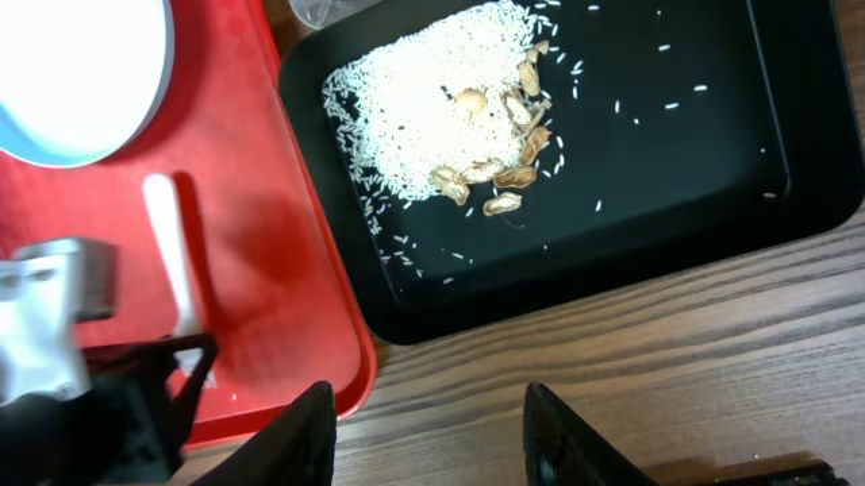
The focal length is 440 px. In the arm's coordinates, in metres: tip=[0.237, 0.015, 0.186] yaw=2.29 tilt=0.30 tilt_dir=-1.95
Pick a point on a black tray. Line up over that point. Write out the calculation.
Black tray: pixel (683, 170)
Going straight down, the gripper lands at: (470, 247)
Gap right in the image ~ 0.124 m
Gap up in the image ~ 0.050 m
Image right, in the arm's axes = (cos(yaw), sin(yaw)) = (cos(2.29), sin(2.29)) = (-0.659, 0.752)
Image up, in the arm's axes = (-sin(yaw), cos(yaw)) = (-0.752, -0.659)
Move = gap right * image right + gap up * image up = 0.124 * (-0.659, 0.752) + 0.050 * (-0.752, -0.659) = (-0.119, 0.060) m
Goal = tip + move = (0.237, 0.015) + (-0.119, 0.060) = (0.118, 0.075) m
Distance to move = sqrt((-0.119)**2 + 0.060**2) = 0.133 m
Lined up before the move (within 0.02 m)? 0.133 >= 0.02, so no
